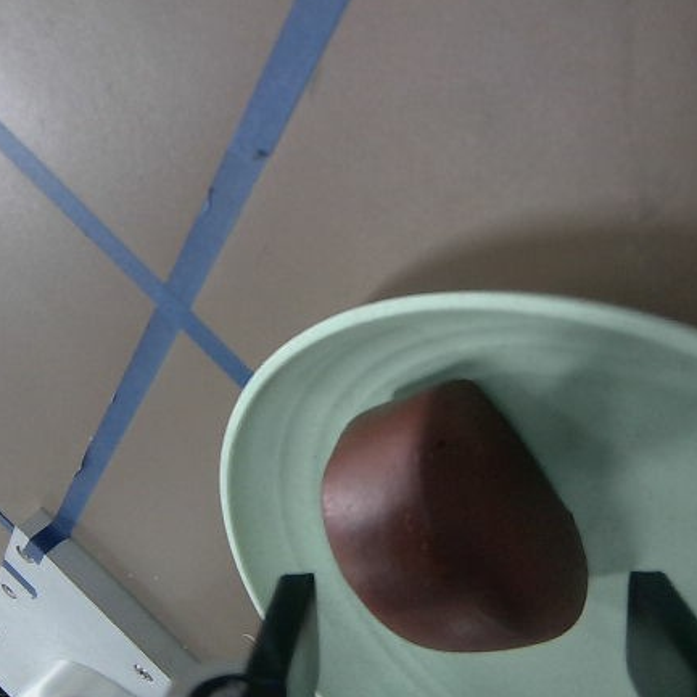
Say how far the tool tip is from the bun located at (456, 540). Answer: 2.4 centimetres in a straight line.
